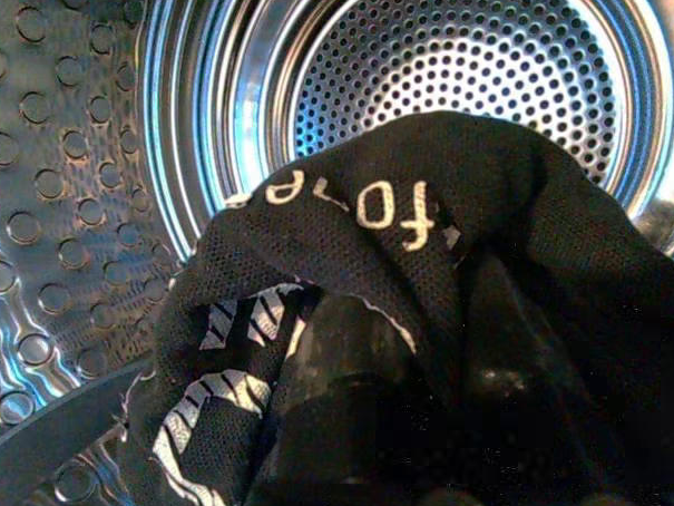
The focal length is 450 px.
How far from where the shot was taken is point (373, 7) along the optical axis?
0.44 meters

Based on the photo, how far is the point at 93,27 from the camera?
1.282 feet

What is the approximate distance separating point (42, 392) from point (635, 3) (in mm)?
529

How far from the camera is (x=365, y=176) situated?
2.79 inches

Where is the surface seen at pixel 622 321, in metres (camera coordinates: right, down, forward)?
(0.054, 0.013, 0.084)

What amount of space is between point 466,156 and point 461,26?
15.95 inches

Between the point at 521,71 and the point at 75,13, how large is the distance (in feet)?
1.30

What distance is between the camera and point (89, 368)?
13.74 inches

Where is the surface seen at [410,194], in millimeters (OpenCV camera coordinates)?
(11, -9, 68)

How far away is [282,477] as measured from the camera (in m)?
0.06

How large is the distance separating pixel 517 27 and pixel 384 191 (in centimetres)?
41.2

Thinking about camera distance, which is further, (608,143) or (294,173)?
(608,143)

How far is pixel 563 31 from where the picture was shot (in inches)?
15.06

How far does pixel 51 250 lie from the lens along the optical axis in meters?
0.36

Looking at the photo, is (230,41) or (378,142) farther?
(230,41)

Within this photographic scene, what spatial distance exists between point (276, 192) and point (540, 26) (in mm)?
416

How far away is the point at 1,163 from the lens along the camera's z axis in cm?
33.4

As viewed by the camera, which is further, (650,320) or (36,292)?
(36,292)

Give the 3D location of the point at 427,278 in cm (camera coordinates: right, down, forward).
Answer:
(1.3, 0.3, 6.3)

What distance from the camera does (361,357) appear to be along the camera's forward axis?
60 millimetres

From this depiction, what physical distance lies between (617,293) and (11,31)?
1.405 ft

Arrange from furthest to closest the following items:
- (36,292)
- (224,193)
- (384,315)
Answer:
(224,193) > (36,292) > (384,315)

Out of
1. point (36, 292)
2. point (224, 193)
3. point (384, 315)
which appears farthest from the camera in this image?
point (224, 193)
